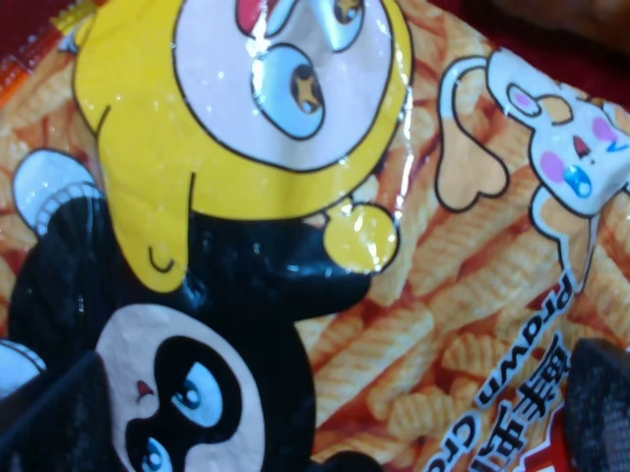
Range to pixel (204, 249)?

The camera is 9.5 cm from pixel (204, 249).

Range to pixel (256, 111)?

The camera is 9.5 cm from pixel (256, 111).

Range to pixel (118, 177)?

The camera is 9.8 cm from pixel (118, 177).

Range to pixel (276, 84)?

The camera is 9.6 cm from pixel (276, 84).

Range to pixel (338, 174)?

The camera is 9.6 cm from pixel (338, 174).

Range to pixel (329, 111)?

The camera is 9.8 cm from pixel (329, 111).

